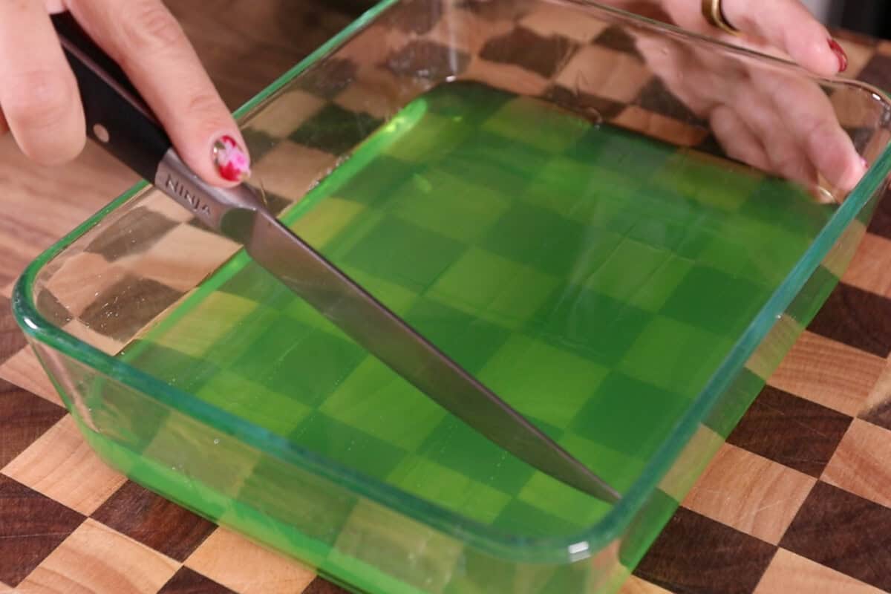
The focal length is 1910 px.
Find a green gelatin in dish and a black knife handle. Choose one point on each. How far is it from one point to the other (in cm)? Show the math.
Green gelatin in dish: pixel (502, 297), depth ≈ 68.2 cm
Black knife handle: pixel (112, 102), depth ≈ 59.6 cm
Offset in the image plane ≈ 13.8 cm
Depth offset = 68.2 - 59.6 = 8.6 cm
Straight-line distance = √(offset in the image plane² + depth offset²) = √(13.8² + 8.6²) = 16.3 cm
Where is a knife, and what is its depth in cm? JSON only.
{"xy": [301, 266], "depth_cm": 61.5}
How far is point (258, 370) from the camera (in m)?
0.65
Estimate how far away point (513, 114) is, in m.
0.77
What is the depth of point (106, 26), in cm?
59.6
